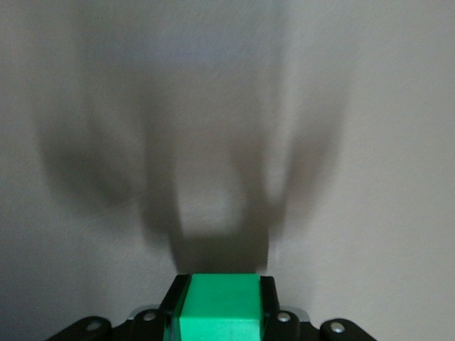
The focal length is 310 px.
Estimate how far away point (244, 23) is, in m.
0.129
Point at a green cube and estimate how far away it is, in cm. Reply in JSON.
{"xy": [221, 317], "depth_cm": 11.7}
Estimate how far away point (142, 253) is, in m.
0.164
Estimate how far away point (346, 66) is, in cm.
13.4
